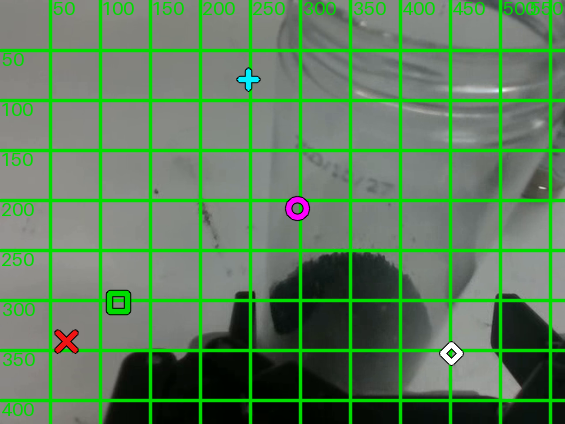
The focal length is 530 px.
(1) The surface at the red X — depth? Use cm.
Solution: 24.2 cm
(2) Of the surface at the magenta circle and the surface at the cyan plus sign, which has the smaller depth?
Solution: the surface at the magenta circle
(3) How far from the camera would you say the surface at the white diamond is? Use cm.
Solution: 24.9 cm
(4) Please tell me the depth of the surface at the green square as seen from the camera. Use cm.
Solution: 25.7 cm
